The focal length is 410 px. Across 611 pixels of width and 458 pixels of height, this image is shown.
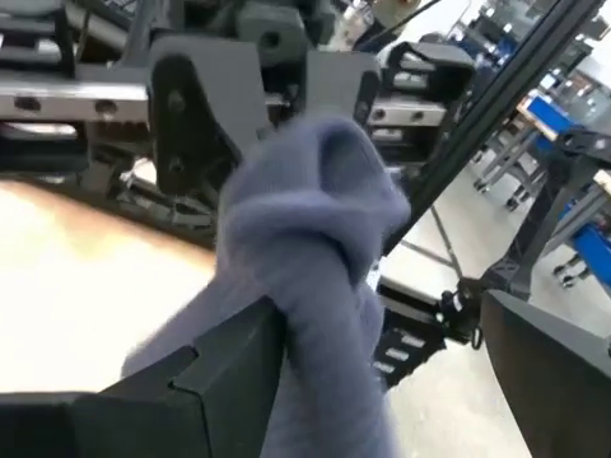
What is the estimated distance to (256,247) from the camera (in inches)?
3.84

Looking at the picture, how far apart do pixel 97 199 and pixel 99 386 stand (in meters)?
0.242

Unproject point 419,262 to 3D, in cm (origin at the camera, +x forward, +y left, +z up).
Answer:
(296.8, -84.3, -24.9)

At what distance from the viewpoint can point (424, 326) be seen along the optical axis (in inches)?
27.49

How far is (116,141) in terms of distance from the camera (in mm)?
155

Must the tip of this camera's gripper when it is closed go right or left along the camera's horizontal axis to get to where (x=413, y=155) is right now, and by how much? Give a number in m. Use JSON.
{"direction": "right", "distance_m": 0.034}

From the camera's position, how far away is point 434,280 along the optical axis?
2.889 m

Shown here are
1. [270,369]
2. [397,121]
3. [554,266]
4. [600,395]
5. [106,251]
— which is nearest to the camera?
[600,395]

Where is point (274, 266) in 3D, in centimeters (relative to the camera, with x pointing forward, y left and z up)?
(9.6, 0.7, -0.9)

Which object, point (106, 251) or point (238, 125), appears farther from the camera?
point (106, 251)

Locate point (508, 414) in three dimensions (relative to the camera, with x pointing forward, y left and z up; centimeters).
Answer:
(217.3, -113.1, -103.3)

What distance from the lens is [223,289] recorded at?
105 mm

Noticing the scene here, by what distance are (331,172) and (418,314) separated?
644 mm

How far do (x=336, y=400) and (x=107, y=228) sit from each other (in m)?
0.501

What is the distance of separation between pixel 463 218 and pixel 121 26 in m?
3.801

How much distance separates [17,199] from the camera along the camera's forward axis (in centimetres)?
49.4

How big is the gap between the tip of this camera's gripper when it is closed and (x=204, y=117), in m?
0.082

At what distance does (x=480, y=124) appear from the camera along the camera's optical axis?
473 millimetres

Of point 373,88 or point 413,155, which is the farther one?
point 413,155

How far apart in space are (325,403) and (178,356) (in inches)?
1.54

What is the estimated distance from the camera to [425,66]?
0.173m

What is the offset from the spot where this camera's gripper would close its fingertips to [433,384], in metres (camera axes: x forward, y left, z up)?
(1.946, -0.640, -0.783)

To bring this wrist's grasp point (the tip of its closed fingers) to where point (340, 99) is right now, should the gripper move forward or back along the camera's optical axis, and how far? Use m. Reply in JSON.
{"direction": "forward", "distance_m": 0.037}

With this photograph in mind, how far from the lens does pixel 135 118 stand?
0.147 meters

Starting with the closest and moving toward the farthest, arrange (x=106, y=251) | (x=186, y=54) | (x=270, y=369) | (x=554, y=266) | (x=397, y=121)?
(x=270, y=369) → (x=186, y=54) → (x=397, y=121) → (x=106, y=251) → (x=554, y=266)

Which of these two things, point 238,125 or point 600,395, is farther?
point 238,125

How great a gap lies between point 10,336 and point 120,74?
13.45 inches
